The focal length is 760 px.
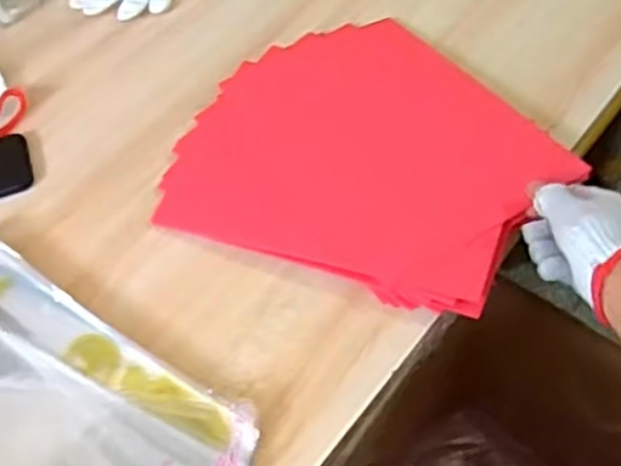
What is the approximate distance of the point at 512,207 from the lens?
63.6 centimetres

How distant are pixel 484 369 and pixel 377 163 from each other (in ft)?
1.905

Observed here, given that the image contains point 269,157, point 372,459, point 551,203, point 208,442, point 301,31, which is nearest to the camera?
point 208,442

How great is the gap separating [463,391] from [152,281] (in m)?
0.710

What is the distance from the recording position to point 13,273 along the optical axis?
0.638m

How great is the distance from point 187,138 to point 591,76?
392mm

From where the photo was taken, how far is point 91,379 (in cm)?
57.7

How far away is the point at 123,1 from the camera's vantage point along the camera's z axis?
2.841 feet

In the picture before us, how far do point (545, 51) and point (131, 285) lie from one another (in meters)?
0.466

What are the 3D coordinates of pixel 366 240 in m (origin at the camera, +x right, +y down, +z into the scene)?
(0.048, 0.006, 0.656)

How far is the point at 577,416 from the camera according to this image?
116.5 centimetres

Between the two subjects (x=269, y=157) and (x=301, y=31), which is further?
(x=301, y=31)

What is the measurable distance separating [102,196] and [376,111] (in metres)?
0.269

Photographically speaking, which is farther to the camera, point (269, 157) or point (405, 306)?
point (269, 157)

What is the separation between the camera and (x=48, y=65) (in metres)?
0.813

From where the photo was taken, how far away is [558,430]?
119.3cm

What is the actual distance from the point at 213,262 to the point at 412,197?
0.602 feet

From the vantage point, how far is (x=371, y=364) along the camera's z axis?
0.582 metres

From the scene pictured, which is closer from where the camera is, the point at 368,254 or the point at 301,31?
the point at 368,254

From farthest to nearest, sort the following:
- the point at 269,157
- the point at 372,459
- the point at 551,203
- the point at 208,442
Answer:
the point at 372,459 → the point at 269,157 → the point at 551,203 → the point at 208,442

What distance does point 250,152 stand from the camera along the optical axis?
71.9 centimetres

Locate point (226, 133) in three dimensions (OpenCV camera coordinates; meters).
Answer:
(-0.080, -0.095, 0.733)

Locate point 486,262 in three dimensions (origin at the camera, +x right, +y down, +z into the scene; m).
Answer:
(0.140, 0.023, 0.611)
